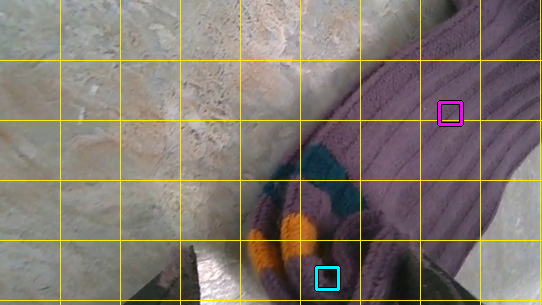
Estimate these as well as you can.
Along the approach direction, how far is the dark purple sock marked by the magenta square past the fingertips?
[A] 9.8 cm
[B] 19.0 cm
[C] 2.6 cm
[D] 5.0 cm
D

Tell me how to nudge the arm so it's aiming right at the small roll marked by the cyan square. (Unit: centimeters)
Right: 0.6 cm and down: 0.1 cm

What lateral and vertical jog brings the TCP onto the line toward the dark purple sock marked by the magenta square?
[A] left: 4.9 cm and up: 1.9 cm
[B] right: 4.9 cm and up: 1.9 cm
B

